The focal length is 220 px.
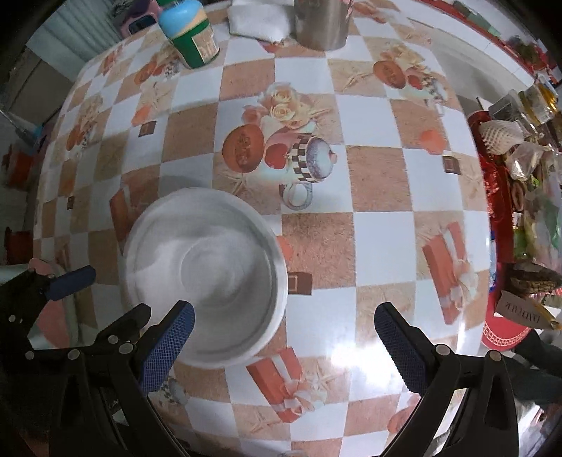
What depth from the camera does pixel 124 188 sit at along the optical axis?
19.2cm

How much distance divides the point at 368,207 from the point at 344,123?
8.5 centimetres

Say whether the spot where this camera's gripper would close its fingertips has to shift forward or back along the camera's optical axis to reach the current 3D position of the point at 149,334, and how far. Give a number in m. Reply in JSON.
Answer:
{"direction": "back", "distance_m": 0.054}

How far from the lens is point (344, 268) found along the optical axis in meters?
0.177

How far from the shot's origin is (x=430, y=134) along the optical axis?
0.558 ft

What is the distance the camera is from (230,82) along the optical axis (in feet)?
0.623

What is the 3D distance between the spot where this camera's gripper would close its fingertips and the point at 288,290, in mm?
50

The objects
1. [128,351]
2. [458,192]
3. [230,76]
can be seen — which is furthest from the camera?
[230,76]

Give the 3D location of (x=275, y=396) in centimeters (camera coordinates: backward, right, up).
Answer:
(-17.6, -0.7, -15.6)

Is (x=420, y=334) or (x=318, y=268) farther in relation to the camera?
(x=318, y=268)

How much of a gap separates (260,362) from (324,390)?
71 mm

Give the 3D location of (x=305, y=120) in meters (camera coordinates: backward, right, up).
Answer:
(-0.183, 0.021, 0.114)

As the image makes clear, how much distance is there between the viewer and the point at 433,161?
17.0 centimetres

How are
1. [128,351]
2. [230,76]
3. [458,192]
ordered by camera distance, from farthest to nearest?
1. [230,76]
2. [458,192]
3. [128,351]

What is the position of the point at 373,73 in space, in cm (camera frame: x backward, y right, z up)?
(-18.0, 10.4, 19.3)

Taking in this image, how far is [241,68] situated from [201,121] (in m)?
0.085

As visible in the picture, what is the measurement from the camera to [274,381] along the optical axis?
6.96 inches

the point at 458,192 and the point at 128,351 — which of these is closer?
the point at 128,351

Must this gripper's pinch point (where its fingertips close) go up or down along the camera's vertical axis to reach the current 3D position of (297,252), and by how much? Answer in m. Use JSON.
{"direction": "up", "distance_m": 0.026}

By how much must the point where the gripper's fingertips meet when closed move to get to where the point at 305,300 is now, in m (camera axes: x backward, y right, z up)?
(-0.049, 0.018, -0.014)

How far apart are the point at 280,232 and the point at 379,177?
10.3 centimetres

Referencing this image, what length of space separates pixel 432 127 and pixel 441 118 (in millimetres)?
24

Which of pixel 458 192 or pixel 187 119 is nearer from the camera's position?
pixel 458 192

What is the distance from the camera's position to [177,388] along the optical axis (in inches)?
7.13

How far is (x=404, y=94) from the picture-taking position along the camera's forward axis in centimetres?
17.4

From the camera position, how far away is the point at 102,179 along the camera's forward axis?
0.639 feet

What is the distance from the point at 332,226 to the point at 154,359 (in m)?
0.157
